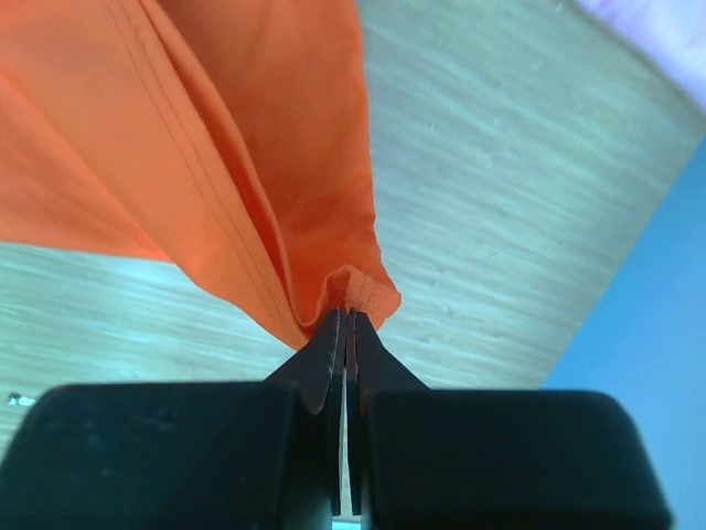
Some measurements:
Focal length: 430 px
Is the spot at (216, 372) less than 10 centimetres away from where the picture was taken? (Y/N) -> N
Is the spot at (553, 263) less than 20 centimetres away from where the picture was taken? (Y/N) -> N
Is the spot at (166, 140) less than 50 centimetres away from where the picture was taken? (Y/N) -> Y
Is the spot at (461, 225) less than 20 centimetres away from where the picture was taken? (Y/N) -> N
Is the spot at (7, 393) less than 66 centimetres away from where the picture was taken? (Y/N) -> Y
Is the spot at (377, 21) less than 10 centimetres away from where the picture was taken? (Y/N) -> N
